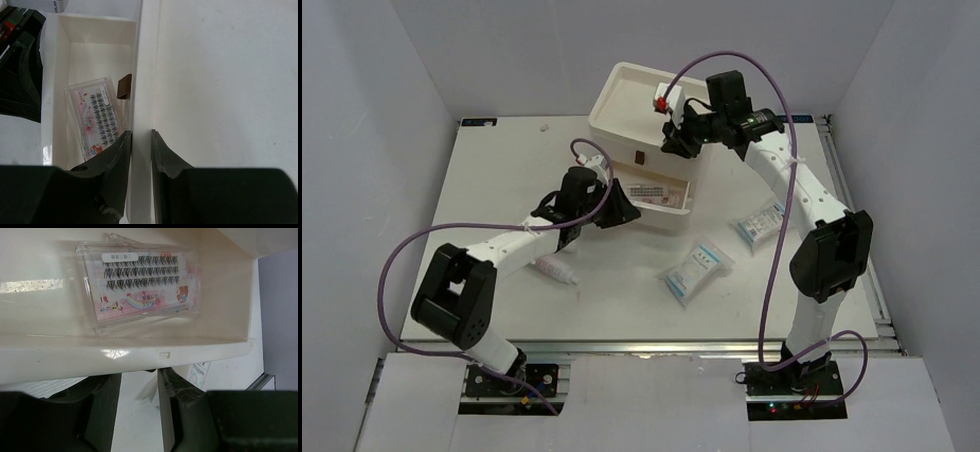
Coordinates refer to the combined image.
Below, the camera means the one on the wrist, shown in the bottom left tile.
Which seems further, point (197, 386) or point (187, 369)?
point (197, 386)

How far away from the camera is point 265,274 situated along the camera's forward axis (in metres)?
0.58

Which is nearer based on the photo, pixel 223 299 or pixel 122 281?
pixel 122 281

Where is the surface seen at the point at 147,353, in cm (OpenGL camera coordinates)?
(0.1, -0.7, -11.4)

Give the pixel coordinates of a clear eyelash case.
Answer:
[140, 284]

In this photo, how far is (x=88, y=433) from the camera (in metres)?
0.07

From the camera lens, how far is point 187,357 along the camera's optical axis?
0.14m

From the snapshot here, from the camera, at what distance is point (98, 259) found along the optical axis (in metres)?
0.15

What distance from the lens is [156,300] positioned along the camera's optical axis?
0.18 m

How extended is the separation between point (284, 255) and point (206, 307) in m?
0.50

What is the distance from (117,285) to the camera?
0.524 feet

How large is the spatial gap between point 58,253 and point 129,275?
0.06m

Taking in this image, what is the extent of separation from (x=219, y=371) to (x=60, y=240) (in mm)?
417

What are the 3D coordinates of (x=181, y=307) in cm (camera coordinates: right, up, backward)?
(4.0, 3.9, -20.8)

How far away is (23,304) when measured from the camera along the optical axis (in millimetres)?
131

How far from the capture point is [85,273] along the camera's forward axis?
0.15m

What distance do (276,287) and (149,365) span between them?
64.6 cm

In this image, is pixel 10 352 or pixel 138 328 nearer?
pixel 10 352
